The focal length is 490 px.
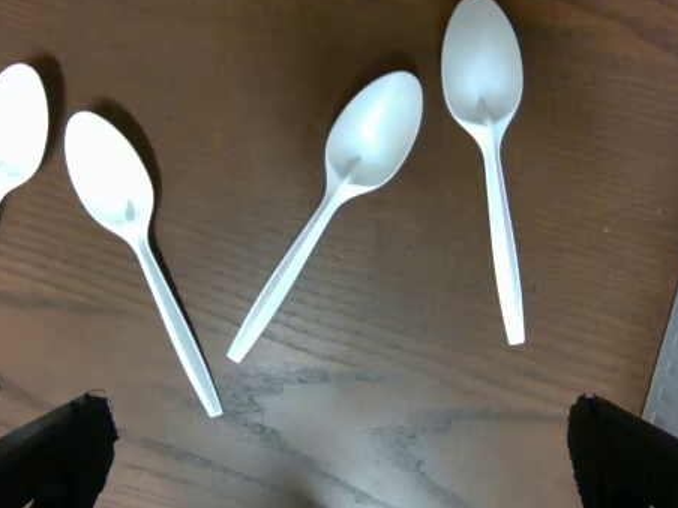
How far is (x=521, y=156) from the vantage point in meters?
0.239

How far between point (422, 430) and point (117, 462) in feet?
0.553

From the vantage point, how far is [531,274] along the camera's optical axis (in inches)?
9.69

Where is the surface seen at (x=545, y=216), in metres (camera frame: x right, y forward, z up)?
(0.102, 0.242, 0.019)

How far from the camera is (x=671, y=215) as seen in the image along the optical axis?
9.45 inches

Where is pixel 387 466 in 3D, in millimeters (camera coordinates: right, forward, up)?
(26, 262, -114)

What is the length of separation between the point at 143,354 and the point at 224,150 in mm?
117

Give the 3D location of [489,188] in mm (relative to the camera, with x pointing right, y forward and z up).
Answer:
(74, 240, 33)

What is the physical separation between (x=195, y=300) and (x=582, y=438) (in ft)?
0.667

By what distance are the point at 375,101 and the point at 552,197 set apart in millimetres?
100

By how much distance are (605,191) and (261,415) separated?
21.0 cm

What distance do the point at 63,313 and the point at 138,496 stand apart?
0.110 metres

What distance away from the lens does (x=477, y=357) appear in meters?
0.253

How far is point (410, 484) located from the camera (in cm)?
26.3

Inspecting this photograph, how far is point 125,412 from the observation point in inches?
10.40

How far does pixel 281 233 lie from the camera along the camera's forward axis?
0.248 m

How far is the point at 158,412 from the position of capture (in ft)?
0.864

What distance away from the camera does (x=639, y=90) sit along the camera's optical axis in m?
0.233
